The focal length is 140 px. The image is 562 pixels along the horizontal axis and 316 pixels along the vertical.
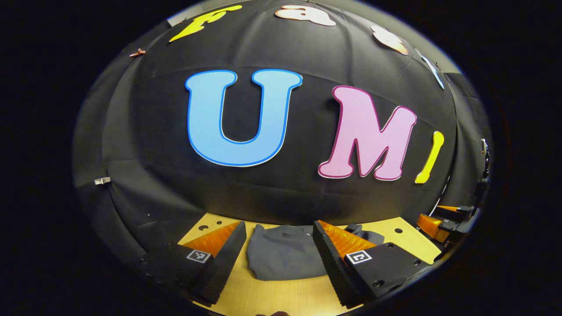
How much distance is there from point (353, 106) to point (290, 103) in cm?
17.7

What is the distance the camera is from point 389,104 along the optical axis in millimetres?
313

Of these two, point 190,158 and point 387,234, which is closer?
point 190,158

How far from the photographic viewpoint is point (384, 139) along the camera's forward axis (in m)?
0.35

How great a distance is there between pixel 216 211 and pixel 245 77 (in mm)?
559

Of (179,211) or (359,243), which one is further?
(179,211)

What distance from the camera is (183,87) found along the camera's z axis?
302 mm

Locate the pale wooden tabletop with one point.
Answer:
(281, 294)

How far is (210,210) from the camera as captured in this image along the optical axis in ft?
1.67

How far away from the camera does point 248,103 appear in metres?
0.33

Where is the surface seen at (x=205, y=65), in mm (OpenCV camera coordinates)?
(-228, -333, 285)

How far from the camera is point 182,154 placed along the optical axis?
14.97 inches

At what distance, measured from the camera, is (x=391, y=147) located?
14.31 inches

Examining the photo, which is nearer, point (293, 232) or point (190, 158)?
point (190, 158)

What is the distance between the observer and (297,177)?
0.41 meters

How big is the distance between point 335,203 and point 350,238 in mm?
405

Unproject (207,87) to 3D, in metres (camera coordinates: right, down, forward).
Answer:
(-0.206, -0.236, 0.306)

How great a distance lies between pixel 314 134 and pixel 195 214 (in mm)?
634
